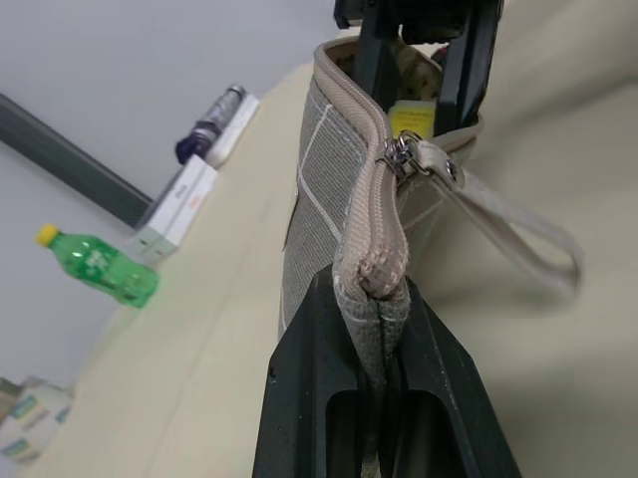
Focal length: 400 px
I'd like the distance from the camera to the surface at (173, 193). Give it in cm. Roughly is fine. Around 58cm.
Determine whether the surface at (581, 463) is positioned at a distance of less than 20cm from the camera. Yes.
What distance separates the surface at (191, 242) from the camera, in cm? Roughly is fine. Around 52cm.
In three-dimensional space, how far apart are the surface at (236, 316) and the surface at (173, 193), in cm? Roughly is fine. Around 35cm.
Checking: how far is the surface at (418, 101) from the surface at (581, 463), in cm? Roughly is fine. Around 13cm.
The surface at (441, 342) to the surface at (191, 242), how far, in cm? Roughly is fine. Around 49cm.
